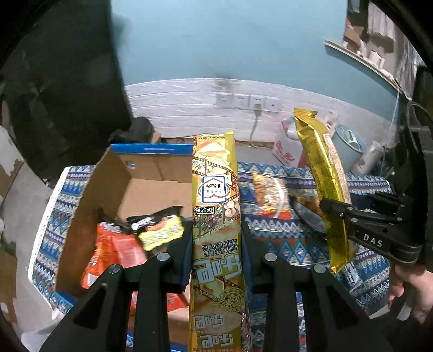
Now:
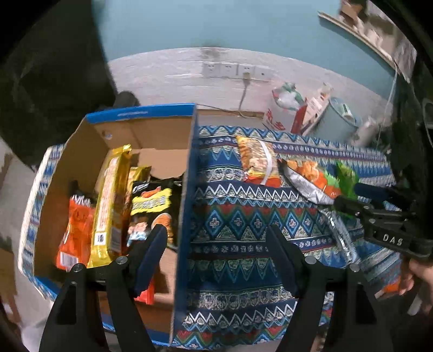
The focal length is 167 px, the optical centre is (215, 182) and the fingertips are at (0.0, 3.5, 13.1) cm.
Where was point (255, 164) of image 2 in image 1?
[268, 200]
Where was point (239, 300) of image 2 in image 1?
[253, 319]
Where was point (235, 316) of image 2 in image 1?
[248, 333]
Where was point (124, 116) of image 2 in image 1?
[151, 151]
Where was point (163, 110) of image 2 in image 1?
[187, 148]
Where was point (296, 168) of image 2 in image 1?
[305, 203]
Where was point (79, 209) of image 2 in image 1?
[109, 235]
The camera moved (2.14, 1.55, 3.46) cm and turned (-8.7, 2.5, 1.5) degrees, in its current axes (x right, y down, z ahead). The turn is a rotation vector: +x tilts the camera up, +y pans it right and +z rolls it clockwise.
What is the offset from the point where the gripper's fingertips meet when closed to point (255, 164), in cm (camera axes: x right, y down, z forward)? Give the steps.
Same point in image 1: (268, 200)
Lens distortion: small
With the camera's turn undone = (268, 200) rotated by (8.7, -2.5, -1.5) degrees = (260, 173)
Shift in y = 173 - 164 = 9 px, too small to triangulate
Estimated depth: about 27.2 cm
Right of the camera = (x - centre x) * depth / focal length = (255 - 215) * 27.2 / 167 = 6.5 cm
Down from the camera = (y - centre y) * depth / focal length = (164 - 182) * 27.2 / 167 = -2.9 cm
From the fingertips = (right, down, depth) - fingertips = (6.5, -2.9, 27.2) - (0.0, 3.5, 13.1) = (6.5, -6.4, 14.1) cm
Between the fingers? no
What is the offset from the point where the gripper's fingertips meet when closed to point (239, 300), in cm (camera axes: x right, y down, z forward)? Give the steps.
Same point in image 1: (253, 319)
Lens distortion: too large to triangulate
Estimated depth: about 19.3 cm
Right of the camera: about 3.5 cm
Down from the camera: about 16.9 cm
From the fingertips = (right, down, depth) - fingertips = (3.5, 16.9, 19.3) - (0.0, 3.5, 13.1) = (3.5, 13.4, 6.2) cm
Between the fingers? no
